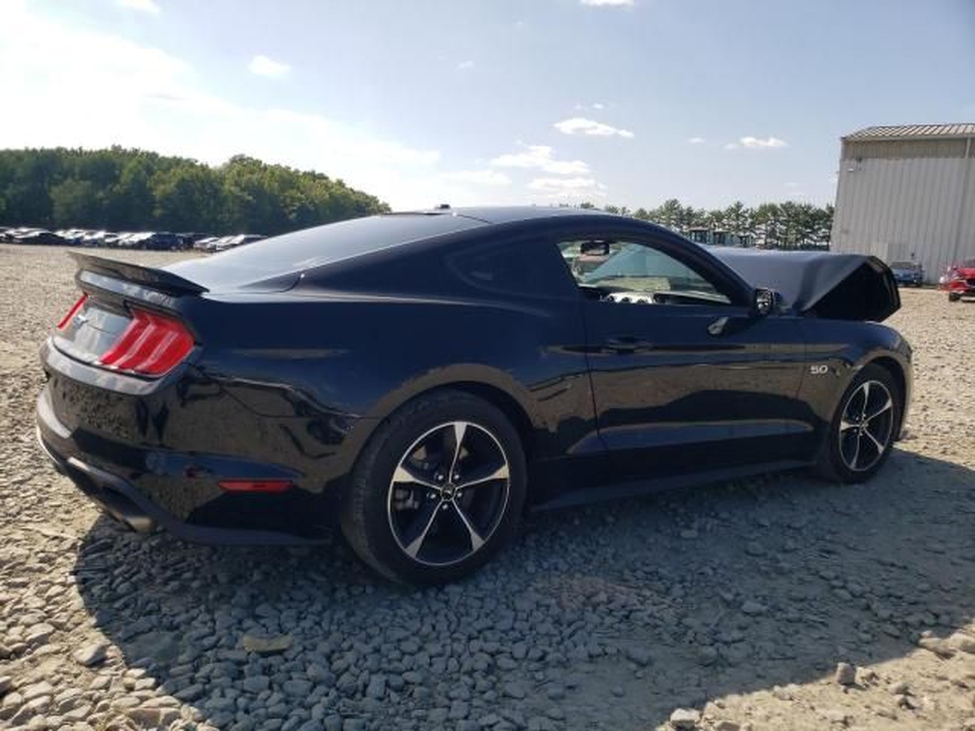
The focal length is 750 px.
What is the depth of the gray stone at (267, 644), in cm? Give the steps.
Edges: (241, 644), (292, 644)
True size ≈ 17.1 cm
Apparent size = 292 - 241 = 51 px
Depth = focal length × true size / apparent size = 750 × 17.1 / 51 = 251.5 cm
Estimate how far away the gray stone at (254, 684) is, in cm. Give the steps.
Edges: (242, 684), (269, 684)
True size ≈ 8.1 cm
Apparent size = 269 - 242 = 27 px
Depth = focal length × true size / apparent size = 750 × 8.1 / 27 = 225.0 cm
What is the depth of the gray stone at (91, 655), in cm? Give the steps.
Edges: (74, 658), (108, 649)
True size ≈ 11.2 cm
Apparent size = √((108 - 74)² + (658 - 649)²) = 35 px
Depth = focal length × true size / apparent size = 750 × 11.2 / 35 = 240.0 cm
